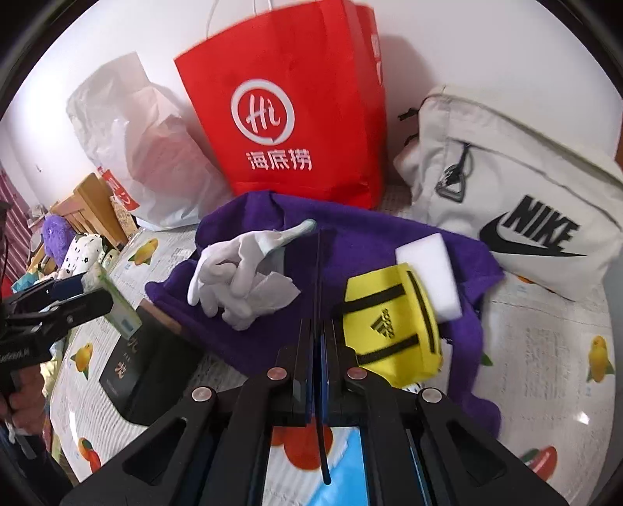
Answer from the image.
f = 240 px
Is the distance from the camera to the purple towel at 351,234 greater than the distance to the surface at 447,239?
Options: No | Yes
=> Yes
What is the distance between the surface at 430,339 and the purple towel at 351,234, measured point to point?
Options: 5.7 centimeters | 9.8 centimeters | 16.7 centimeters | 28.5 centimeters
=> 16.7 centimeters
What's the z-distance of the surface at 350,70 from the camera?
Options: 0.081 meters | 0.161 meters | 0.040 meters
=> 0.161 meters
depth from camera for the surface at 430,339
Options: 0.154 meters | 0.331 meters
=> 0.154 meters
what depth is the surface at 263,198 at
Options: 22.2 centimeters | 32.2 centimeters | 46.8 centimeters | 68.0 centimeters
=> 32.2 centimeters
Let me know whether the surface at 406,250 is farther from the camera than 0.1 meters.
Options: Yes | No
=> Yes
